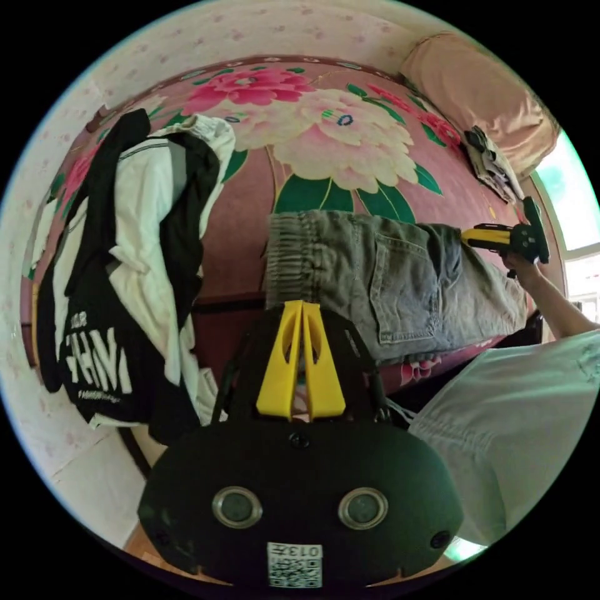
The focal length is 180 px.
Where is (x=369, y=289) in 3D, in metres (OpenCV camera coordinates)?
(0.088, -0.021, 0.222)

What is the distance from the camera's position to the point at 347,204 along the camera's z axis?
11.46 inches

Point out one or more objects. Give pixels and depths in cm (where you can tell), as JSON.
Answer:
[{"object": "white-clothed torso", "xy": [531, 425]}, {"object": "faded gray denim jeans", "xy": [400, 281], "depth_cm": 23.7}, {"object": "peach-coloured pillow", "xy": [481, 94]}]

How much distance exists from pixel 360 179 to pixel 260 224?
0.778 ft

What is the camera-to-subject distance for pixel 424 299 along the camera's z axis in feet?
0.86

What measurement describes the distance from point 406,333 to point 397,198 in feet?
0.96

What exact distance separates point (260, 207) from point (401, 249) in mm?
240

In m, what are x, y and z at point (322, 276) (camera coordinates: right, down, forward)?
(0.023, -0.032, 0.199)

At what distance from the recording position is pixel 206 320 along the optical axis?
24.4 centimetres

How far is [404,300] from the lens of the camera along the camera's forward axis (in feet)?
0.81

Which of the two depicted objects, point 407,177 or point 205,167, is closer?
point 205,167

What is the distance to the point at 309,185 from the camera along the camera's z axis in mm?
286

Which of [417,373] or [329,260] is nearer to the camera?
[329,260]

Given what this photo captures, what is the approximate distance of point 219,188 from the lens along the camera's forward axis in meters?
0.26

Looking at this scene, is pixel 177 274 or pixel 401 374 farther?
pixel 401 374

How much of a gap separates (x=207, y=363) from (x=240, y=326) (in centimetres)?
8.1

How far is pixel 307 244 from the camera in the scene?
7.77 inches

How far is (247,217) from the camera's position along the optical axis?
0.27m
